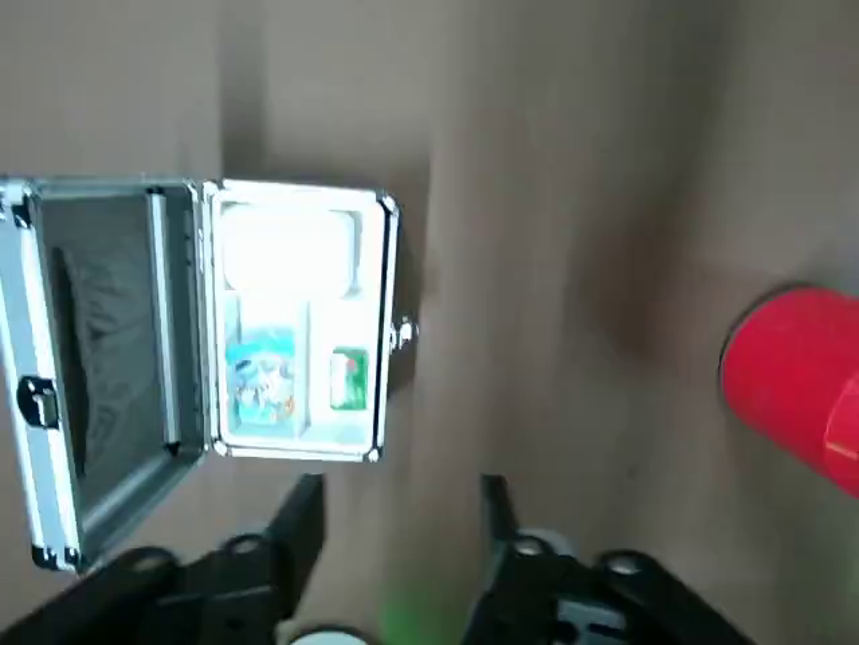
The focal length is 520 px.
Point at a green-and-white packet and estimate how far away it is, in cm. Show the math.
Position in the image: (349, 379)
Endpoints: (330, 378), (368, 378)
Size in pixels = 368 - 330 = 38 px
Actual size: about 3.7 cm
Distance from the camera = focal length * actual size / size in pixels = 520 * 3.7 / 38 = 50.6 cm
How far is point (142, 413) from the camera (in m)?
0.426
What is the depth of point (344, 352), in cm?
48.6
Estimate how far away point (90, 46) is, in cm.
49.2
